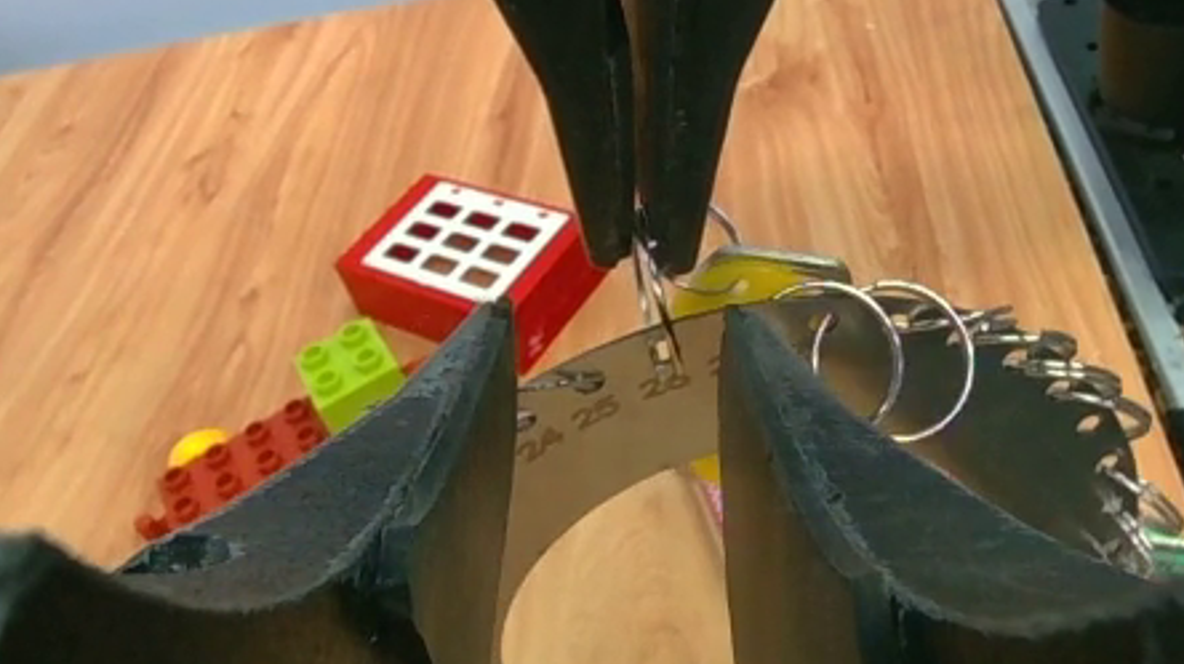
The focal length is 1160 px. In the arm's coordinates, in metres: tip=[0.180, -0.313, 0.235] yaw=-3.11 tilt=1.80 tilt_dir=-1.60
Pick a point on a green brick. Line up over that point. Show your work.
Green brick: at (348, 369)
Where the gripper would land: (620, 326)
Error right in the image ≈ -0.150 m
Error up in the image ≈ 0.185 m (as if seen from straight overhead; perspective puts the point's pixel below the landing spot)
Image right, in the arm's axes = (cos(yaw), sin(yaw)) = (cos(-3.11), sin(-3.11)) = (-1.000, -0.032)
Image up, in the arm's axes = (-sin(yaw), cos(yaw)) = (0.032, -1.000)
Move = error right × image right + error up × image up = -0.150 × (-1.000, -0.032) + 0.185 × (0.032, -1.000) = (0.156, -0.180) m
New position = tip + move = (0.180, -0.313) + (0.156, -0.180) = (0.336, -0.493) m
Length of the move = √(0.156² + (-0.180)²) = 0.238 m
Lined up already (within 0.02 m)? 0.238 ≥ 0.02, so no
